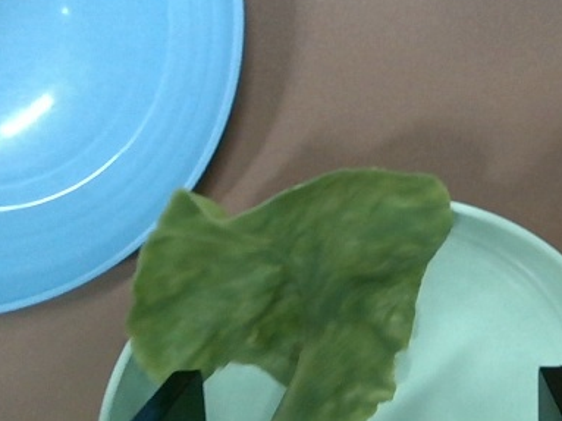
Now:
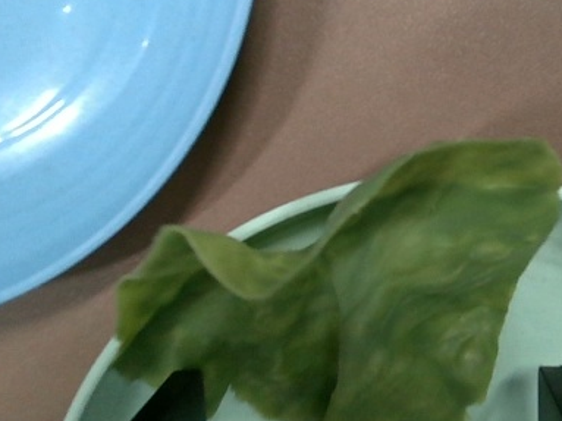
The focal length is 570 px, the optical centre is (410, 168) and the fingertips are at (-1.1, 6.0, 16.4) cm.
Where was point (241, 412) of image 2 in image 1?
[234, 367]
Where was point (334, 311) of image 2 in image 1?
[296, 295]
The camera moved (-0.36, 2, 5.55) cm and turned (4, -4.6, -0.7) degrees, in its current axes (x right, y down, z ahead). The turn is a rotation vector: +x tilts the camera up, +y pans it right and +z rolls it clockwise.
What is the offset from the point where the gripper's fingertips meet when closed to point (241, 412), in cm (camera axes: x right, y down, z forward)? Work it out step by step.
In image 1: (234, 367)
Lens distortion: small
With the camera's turn undone = (234, 367) rotated by (-4, 4.6, 0.7) degrees = (276, 406)
Parallax in x = 276 - 241 = 35 px
Pixels from centre = 276 - 410 = -134 px
Depth = (focal length × move right - pixels from centre × move ahead) / parallax = (570 × (-0.36) - (-134) × 5.55) / 35 = (-205.2 - (-743.7)) / 35 = 538.5 / 35 = 15.4 cm
Right of the camera = (x - centre x) × depth / focal length = (241 - 410) × 15.4 / 570 = -4.6 cm
Down from the camera = (y - centre y) × depth / focal length = (412 - 168) × 15.4 / 570 = 6.6 cm
From the fingertips = (right, down, depth) - fingertips = (-4.6, 6.6, 15.4) - (-1.1, 6.0, 16.4) = (-3.5, 0.6, -1.0) cm
Would closing now pinch that exact spot? maybe
